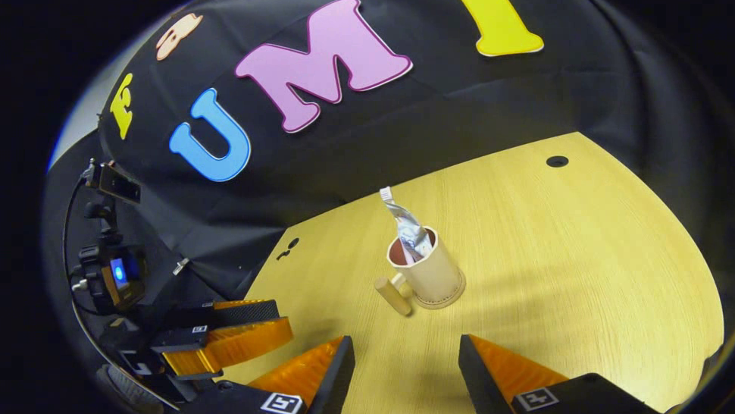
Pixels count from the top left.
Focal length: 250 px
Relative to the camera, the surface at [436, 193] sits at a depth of 56.6 centimeters.
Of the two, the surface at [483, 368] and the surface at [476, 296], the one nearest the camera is the surface at [483, 368].
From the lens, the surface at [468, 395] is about 17.2 centimeters away.
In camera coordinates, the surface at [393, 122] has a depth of 56.2 centimeters.
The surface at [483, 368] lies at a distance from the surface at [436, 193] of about 51.3 centimeters.
